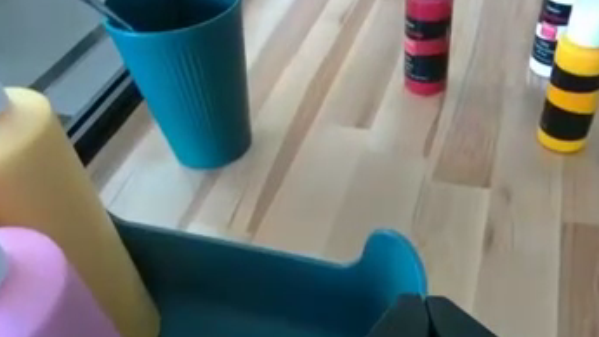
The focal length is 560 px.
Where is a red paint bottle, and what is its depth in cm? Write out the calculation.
Location: (429, 2)
Endpoints: (405, 20), (450, 23)
Size in the image = √((450 − 405)² + (23 − 20)²) = 45 px
Physical size ≈ 3.1 cm
Distance = focal length × physical size / size in the image = 560 × 3.1 / 45 = 38.6 cm
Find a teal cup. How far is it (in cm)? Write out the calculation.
Location: (183, 49)
Endpoints: (130, 72), (246, 65)
Size in the image = √((246 − 130)² + (72 − 65)²) = 116 px
Physical size ≈ 6.7 cm
Distance = focal length × physical size / size in the image = 560 × 6.7 / 116 = 32.3 cm
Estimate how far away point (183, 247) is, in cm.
27.4
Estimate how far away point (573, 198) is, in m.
0.35
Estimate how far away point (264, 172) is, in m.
0.38
